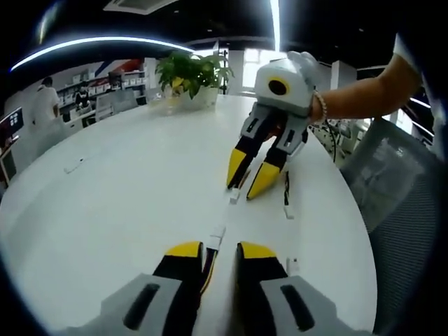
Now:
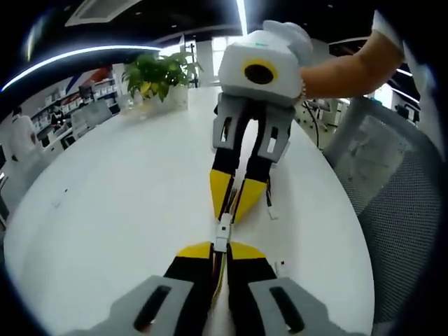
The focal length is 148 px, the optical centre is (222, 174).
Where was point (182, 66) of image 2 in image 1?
[215, 69]
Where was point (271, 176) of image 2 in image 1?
[290, 177]
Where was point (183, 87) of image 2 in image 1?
[213, 89]
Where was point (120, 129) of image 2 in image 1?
[145, 118]
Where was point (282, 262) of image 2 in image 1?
[294, 260]
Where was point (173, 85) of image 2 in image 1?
[204, 85]
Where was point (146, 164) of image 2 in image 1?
[169, 150]
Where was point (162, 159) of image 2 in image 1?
[186, 149]
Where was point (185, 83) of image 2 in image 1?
[215, 86]
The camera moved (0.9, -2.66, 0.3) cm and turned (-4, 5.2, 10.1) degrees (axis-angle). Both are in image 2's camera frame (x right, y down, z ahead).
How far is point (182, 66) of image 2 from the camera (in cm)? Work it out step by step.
Same point in image 1: (215, 69)
Lens distortion: too large to triangulate
Estimated depth ≈ 51.3 cm
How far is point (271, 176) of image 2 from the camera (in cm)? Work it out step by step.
Same point in image 1: (290, 177)
Lens distortion: too large to triangulate
Estimated depth ≈ 22.3 cm
